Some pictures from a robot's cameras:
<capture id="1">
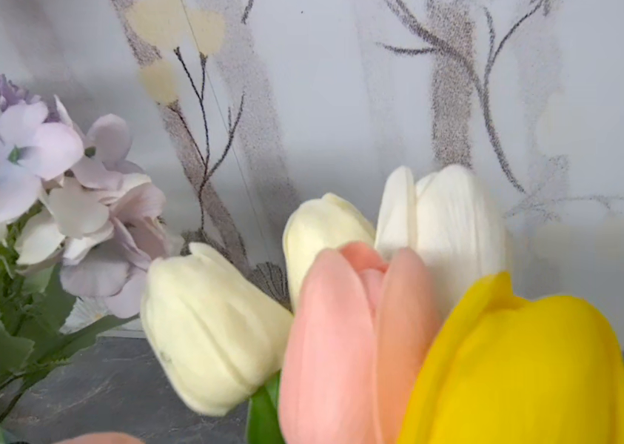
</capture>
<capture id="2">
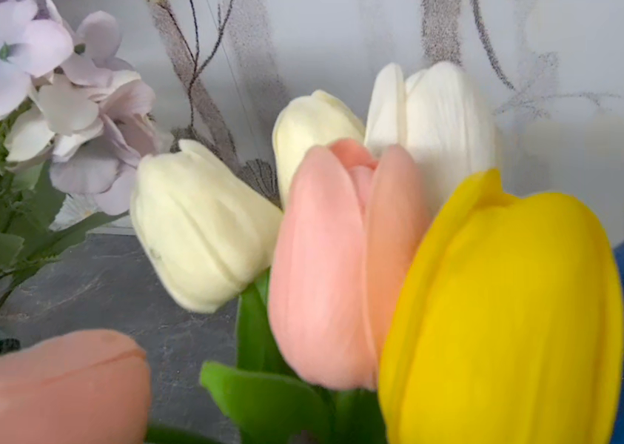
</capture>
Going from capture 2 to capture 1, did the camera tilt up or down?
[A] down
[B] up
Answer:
B
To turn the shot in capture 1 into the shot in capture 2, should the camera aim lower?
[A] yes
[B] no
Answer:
A
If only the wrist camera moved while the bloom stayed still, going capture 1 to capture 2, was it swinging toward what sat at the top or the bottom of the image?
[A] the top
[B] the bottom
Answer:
B
